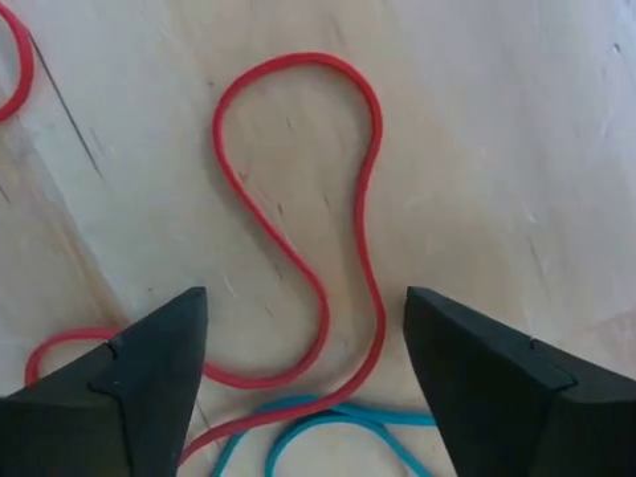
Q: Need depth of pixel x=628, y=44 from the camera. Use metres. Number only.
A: 0.084
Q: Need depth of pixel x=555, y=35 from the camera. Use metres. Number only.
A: 0.080
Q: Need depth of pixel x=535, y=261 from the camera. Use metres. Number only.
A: 0.088
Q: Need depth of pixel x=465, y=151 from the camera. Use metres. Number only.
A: 0.082
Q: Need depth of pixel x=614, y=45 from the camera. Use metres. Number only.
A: 0.084
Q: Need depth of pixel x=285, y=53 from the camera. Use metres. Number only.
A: 0.077
